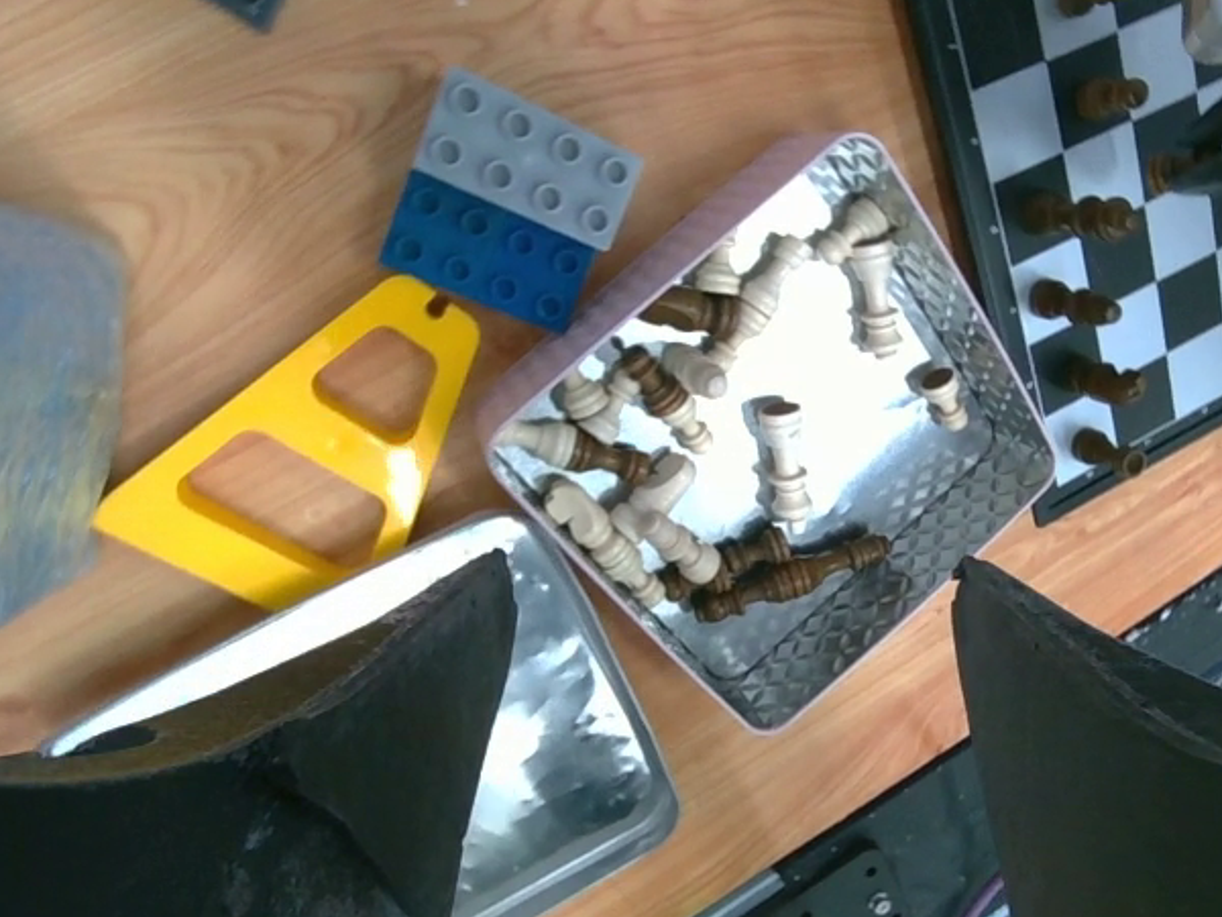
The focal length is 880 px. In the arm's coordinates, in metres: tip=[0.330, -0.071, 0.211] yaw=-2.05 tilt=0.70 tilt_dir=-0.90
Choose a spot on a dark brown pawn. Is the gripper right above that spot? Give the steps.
Dark brown pawn: at (1088, 308)
Where the gripper would land: (566, 390)
Offset right in the image ≈ 0.197 m
Offset up in the image ≈ 0.030 m
Image right, in the arm's axes = (cos(yaw), sin(yaw)) = (cos(-2.05), sin(-2.05)) = (-0.461, -0.887)
Image up, in the arm's axes = (-sin(yaw), cos(yaw)) = (0.887, -0.461)
Move = offset right × image right + offset up × image up = 0.197 × (-0.461, -0.887) + 0.030 × (0.887, -0.461) = (-0.064, -0.189) m
Goal = tip + move = (0.330, -0.071) + (-0.064, -0.189) = (0.266, -0.260) m
Distance to move = √((-0.064)² + (-0.189)²) = 0.200 m
Lined up (within 0.02 m)? 0.200 ≥ 0.02, so no
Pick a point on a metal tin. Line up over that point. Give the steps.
Metal tin: at (925, 483)
Where the gripper would land: (566, 390)
Offset right in the image ≈ 0.164 m
Offset up in the image ≈ -0.052 m
Image right, in the arm's axes = (cos(yaw), sin(yaw)) = (cos(-2.05), sin(-2.05)) = (-0.461, -0.887)
Image up, in the arm's axes = (-sin(yaw), cos(yaw)) = (0.887, -0.461)
Move = offset right × image right + offset up × image up = 0.164 × (-0.461, -0.887) + (-0.052) × (0.887, -0.461) = (-0.122, -0.121) m
Goal = tip + move = (0.330, -0.071) + (-0.122, -0.121) = (0.208, -0.192) m
Distance to move = √((-0.122)² + (-0.121)²) = 0.172 m
Lined up already (within 0.02 m)? 0.172 ≥ 0.02, so no
